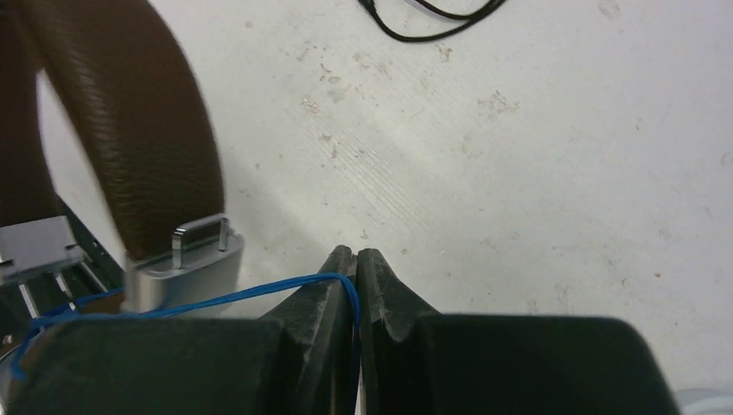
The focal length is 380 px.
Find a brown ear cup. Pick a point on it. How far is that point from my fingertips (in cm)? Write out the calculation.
Where the fingertips would meet: pixel (356, 253), depth ≈ 14.9 cm
Brown ear cup: pixel (103, 43), depth ≈ 9.3 cm
Ahead = object depth − fingertip depth = 9.3 − 14.9 = -5.6 cm
Right of the fingertips ≈ -6.2 cm
Down from the fingertips ≈ -5.9 cm
Distance = √(ahead² + right² + down²) = √((-5.6)² + (-6.2)² + (-5.9)²) = 10.2 cm
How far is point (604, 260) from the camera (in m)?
0.325
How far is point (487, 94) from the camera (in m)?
0.344
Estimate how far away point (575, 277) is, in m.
0.324
